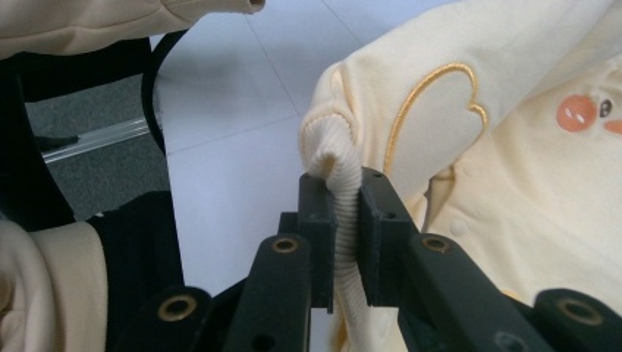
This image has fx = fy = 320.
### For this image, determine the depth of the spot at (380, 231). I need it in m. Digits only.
0.075

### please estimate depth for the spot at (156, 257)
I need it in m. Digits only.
0.271

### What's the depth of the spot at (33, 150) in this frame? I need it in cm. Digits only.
29.9

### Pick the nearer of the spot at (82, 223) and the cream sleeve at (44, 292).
cream sleeve at (44, 292)

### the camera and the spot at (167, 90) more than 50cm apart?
No.

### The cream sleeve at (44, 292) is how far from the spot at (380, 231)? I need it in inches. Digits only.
11.0

